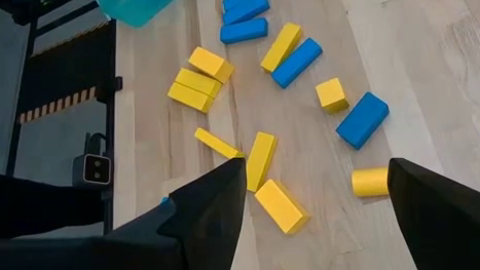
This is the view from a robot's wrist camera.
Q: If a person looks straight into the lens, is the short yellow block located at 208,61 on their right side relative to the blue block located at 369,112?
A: yes
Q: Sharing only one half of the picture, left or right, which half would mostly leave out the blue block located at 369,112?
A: left
